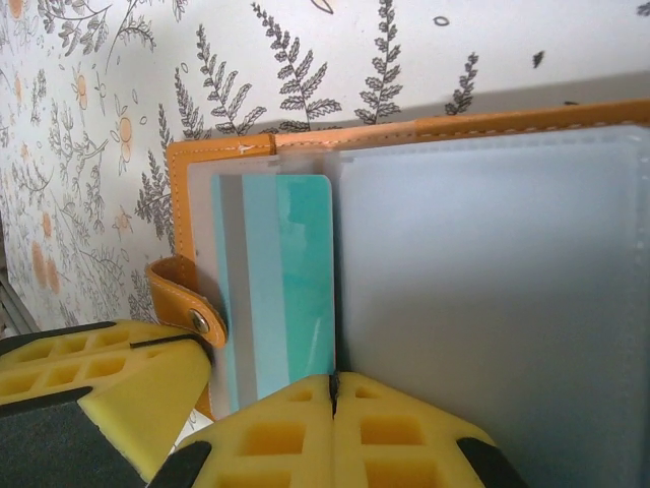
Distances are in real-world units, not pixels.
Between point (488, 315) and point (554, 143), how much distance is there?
28mm

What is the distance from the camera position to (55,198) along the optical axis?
0.879 feet

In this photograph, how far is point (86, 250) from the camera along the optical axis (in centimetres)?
23.7

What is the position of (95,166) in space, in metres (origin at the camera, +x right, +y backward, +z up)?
(-0.123, -0.208, 0.041)

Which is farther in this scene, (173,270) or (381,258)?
(173,270)

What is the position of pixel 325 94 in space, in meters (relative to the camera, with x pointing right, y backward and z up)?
(-0.001, -0.097, 0.037)

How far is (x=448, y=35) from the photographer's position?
0.07m

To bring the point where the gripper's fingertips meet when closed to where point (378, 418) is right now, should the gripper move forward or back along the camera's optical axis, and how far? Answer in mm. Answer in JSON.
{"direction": "back", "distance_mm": 23}

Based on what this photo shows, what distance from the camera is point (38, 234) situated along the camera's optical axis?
1.033ft

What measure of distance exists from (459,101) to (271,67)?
5.7cm

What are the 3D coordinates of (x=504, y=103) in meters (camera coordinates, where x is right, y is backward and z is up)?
(0.031, -0.070, 0.025)

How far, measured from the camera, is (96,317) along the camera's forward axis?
24.1 centimetres

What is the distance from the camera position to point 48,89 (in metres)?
0.25

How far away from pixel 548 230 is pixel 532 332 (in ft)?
0.05

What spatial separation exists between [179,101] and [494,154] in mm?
121

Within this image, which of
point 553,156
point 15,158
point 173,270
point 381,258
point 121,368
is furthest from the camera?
point 15,158

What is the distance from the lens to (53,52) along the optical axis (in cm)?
23.0

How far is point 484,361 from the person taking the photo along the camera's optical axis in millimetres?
67

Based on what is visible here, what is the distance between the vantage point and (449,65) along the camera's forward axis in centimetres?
7.6

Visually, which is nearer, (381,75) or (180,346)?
(381,75)

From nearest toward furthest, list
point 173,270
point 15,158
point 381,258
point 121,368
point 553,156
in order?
point 553,156 → point 381,258 → point 121,368 → point 173,270 → point 15,158

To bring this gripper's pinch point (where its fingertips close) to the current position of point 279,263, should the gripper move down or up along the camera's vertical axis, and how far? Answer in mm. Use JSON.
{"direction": "up", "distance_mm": 31}

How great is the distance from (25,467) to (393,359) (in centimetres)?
10.2

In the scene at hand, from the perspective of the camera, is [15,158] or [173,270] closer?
[173,270]

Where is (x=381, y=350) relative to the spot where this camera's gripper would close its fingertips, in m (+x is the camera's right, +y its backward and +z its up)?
(0.010, 0.011, 0.013)

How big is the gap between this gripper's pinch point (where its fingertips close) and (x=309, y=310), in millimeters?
21

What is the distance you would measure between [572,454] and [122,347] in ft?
0.42
